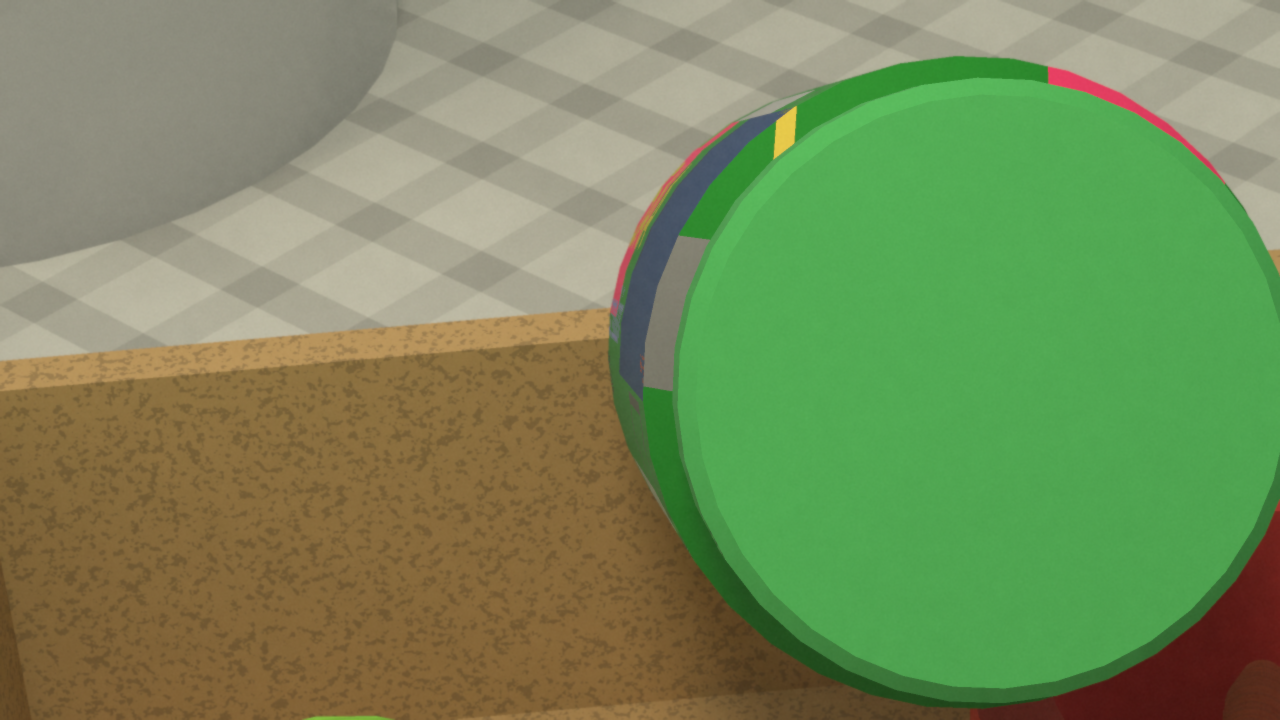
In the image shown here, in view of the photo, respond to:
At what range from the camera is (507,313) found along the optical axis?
0.72m

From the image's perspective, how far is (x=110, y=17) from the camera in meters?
0.73

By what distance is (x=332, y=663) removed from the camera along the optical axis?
0.61 meters

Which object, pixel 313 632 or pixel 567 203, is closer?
pixel 313 632

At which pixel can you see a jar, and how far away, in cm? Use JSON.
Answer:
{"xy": [955, 378], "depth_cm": 43.1}

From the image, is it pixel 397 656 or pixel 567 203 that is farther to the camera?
pixel 567 203

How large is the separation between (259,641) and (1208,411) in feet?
0.71

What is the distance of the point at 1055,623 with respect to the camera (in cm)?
43.2

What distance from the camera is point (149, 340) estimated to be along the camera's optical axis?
0.72m

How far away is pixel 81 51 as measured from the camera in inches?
28.79

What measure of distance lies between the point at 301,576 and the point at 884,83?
0.606 feet

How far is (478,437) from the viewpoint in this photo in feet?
1.92

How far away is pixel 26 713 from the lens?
0.60 meters

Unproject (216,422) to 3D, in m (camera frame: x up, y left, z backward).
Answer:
(-0.010, 0.066, -0.580)

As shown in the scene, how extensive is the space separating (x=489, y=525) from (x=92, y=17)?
0.18 meters

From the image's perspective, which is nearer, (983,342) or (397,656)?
(983,342)

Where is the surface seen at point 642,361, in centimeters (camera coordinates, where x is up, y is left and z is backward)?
(0.0, 0.0, -45.3)

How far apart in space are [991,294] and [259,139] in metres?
0.36
